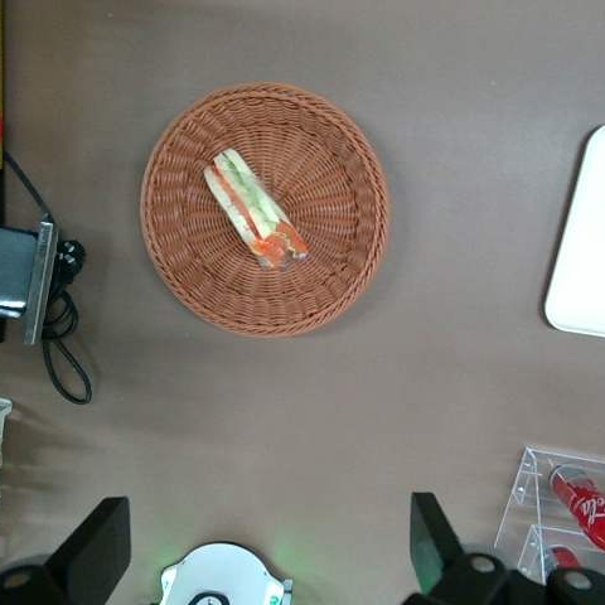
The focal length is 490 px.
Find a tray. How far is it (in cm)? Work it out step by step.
Pixel: (305, 150)
Endpoints: (264, 83), (264, 335)
Apparent size = 335 - 83 = 252 px
Actual size ≈ 29.2 cm
Depth = focal length * actual size / apparent size = 490 * 29.2 / 252 = 56.8 cm
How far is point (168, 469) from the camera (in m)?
0.719
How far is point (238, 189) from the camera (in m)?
0.542
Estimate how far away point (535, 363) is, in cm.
67.2
